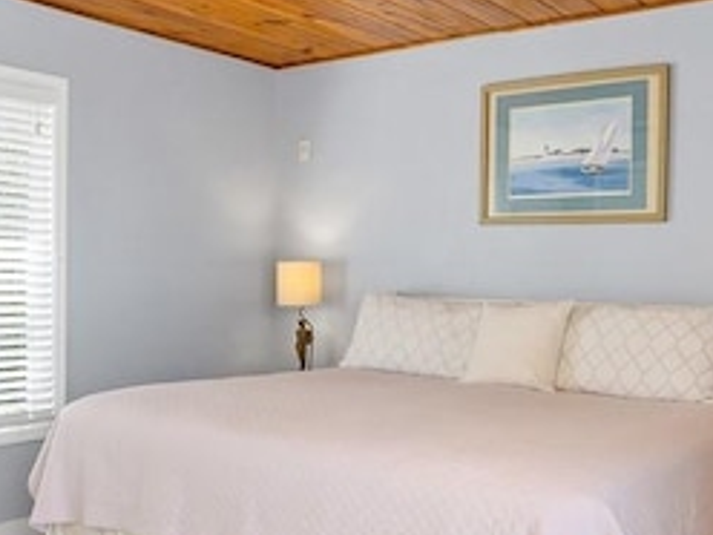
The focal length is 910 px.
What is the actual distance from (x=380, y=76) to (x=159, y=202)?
1.34 metres

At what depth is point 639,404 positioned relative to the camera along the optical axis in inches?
133

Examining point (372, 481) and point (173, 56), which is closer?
point (372, 481)

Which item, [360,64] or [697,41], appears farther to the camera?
[360,64]

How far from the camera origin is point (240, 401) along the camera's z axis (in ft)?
10.5

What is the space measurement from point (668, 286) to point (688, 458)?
4.72 feet

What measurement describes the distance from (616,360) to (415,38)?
6.23ft

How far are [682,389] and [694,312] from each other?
347 millimetres

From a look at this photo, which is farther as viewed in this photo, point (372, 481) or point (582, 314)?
point (582, 314)

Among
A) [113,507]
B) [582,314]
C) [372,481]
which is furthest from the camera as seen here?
[582,314]

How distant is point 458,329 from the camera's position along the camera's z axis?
408cm

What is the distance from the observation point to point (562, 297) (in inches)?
167

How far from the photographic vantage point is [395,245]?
15.6 ft

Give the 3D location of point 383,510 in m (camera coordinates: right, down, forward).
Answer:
(0.07, 0.63, 2.35)

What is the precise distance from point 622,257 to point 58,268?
250 centimetres

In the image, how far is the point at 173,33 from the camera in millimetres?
4408

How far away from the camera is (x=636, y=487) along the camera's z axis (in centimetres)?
235

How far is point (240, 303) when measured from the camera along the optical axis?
16.3 feet

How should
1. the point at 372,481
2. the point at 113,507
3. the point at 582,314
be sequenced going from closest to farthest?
the point at 372,481 → the point at 113,507 → the point at 582,314

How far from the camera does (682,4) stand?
3.91m

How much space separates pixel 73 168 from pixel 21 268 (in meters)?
0.52

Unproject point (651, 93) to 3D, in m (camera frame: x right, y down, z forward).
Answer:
(1.26, -0.75, 3.99)

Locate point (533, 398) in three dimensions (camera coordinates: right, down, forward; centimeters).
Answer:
(66, 49, 345)
